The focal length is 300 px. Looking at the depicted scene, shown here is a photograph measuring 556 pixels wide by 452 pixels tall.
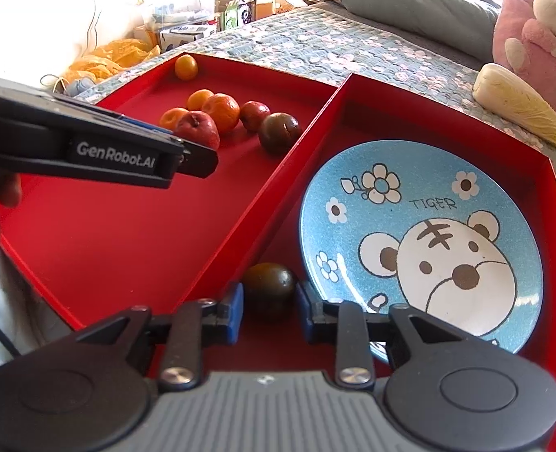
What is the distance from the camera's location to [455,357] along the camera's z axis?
0.191ft

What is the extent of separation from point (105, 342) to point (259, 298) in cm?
7.8

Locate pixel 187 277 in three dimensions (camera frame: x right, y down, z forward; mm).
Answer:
(-61, 35, 196)

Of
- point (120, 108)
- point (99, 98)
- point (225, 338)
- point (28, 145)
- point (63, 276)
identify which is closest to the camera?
point (28, 145)

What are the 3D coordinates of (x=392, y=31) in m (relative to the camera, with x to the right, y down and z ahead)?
(0.281, -0.462, 0.581)

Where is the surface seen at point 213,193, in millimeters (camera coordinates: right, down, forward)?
(-52, -26, 242)

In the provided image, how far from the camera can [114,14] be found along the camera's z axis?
946mm

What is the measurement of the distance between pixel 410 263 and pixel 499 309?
8.3cm

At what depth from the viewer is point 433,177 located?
24.8cm

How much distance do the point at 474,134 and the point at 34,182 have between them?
0.45 m

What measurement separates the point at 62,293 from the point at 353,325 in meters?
0.21

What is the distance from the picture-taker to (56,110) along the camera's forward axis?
0.06 meters

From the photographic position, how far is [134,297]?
18.4 cm

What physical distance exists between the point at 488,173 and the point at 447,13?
559 millimetres

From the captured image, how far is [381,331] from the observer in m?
0.09

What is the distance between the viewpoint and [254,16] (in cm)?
136.6

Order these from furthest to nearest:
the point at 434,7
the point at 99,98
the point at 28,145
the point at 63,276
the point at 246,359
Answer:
the point at 434,7 → the point at 99,98 → the point at 63,276 → the point at 246,359 → the point at 28,145

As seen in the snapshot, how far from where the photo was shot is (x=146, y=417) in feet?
0.14

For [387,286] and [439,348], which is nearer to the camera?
[439,348]

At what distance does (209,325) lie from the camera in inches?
3.58

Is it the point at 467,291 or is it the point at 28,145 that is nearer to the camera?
the point at 28,145

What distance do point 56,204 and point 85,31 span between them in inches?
46.79

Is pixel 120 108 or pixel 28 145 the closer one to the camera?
pixel 28 145
